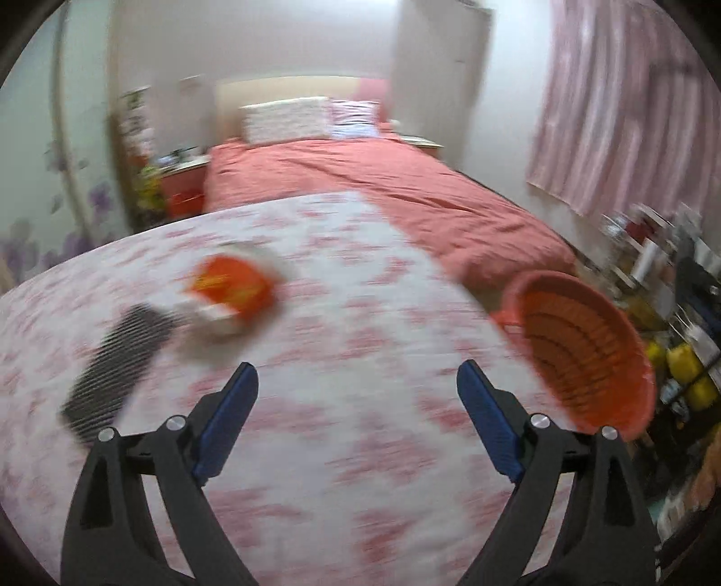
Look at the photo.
Which of these two is further from the camera: pixel <504, 251>, pixel <203, 107>? Of the two, pixel <504, 251> and pixel <203, 107>, the farther is pixel <203, 107>.
Which one's further back, pixel <563, 356> or pixel <278, 510>? Given pixel <563, 356> and pixel <278, 510>, the farther one from the lens is pixel <563, 356>.
Find the difference in distance from the camera, pixel <460, 104> versus pixel <138, 420>. (in metres) Round it. Pixel <460, 104> is more remote from the camera than pixel <138, 420> by 2.22 m.
Determine whether pixel <325, 176> is located at a distance greater than 0.5 m from the camera. Yes
